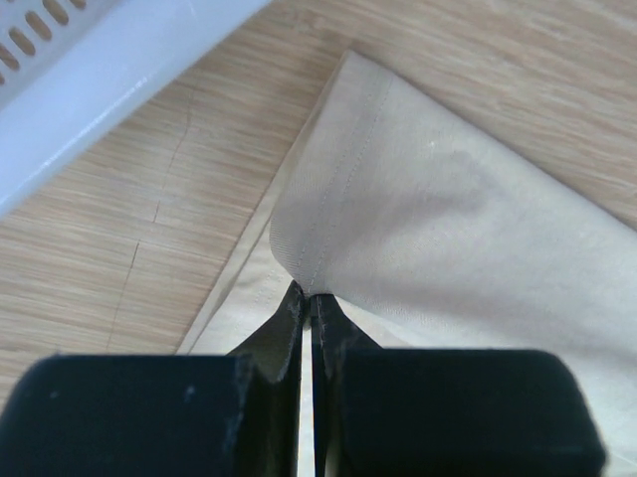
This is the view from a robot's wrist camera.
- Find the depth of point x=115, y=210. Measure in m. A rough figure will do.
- 0.19 m
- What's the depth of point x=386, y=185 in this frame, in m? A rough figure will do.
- 0.18 m
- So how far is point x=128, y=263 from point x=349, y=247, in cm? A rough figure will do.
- 11 cm
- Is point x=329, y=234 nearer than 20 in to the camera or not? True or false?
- True
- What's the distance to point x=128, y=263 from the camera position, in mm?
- 202 mm
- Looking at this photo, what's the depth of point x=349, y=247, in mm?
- 188 mm
